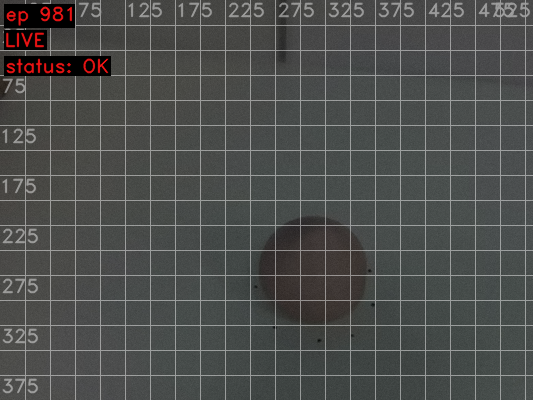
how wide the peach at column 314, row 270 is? about 6.5 centimetres
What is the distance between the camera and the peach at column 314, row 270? about 48.3 centimetres
